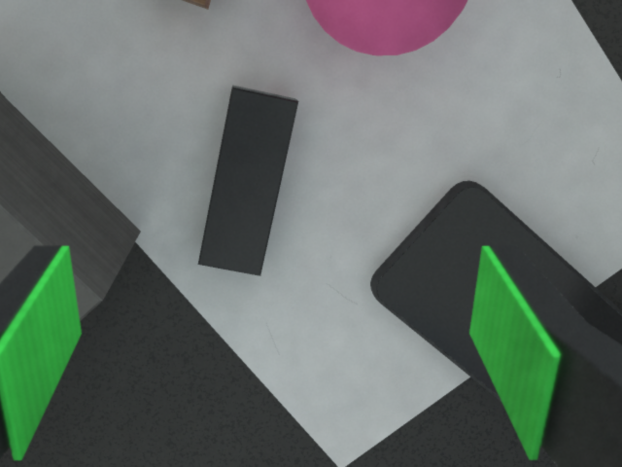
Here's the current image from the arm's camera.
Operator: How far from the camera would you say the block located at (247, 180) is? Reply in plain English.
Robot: I'd estimate 289 millimeters.
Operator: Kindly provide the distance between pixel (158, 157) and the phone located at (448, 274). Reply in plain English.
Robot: It's about 146 millimeters.
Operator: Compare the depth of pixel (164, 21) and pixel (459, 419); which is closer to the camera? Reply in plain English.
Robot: Pretty sure it's pixel (164, 21).
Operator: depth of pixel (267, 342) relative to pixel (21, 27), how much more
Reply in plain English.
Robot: 49 millimeters more distance.
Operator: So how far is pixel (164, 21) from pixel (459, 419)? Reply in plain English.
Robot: They're about 244 millimeters apart.
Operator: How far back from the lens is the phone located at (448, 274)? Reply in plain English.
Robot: It's 321 millimeters away.
